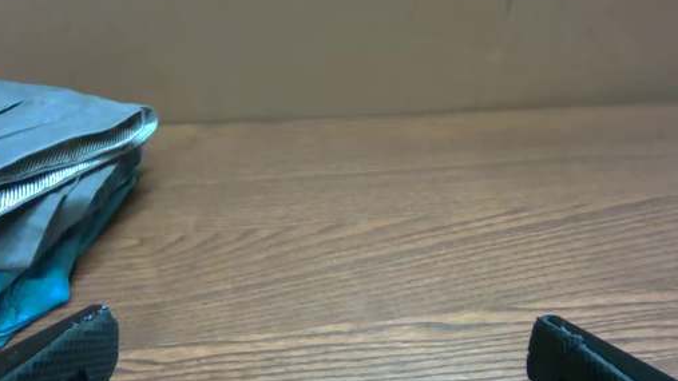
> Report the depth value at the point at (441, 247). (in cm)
39 centimeters
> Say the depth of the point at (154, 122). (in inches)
16 inches
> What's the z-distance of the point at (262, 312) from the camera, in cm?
32 centimeters
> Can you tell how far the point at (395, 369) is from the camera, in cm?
28 centimeters
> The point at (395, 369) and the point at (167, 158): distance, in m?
0.37 meters
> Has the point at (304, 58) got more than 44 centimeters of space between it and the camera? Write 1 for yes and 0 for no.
1
